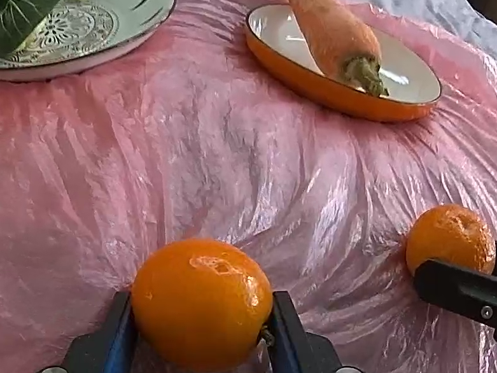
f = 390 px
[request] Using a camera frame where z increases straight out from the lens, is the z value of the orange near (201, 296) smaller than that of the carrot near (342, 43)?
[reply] yes
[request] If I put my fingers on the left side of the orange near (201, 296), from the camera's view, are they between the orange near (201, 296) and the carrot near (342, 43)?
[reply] no
